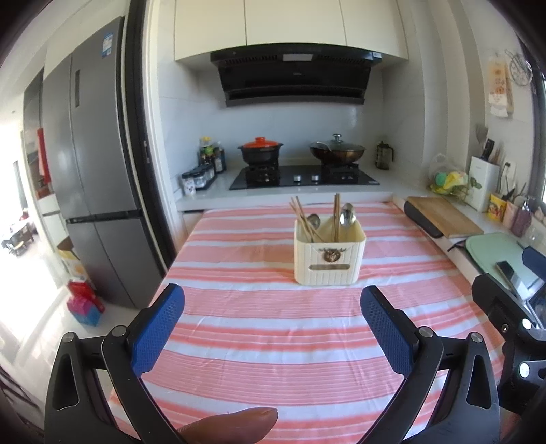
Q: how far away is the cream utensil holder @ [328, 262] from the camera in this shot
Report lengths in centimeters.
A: 45.3 cm
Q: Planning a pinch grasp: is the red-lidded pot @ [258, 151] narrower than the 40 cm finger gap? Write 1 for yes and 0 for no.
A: 1
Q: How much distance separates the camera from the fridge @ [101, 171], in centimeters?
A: 77.9 cm
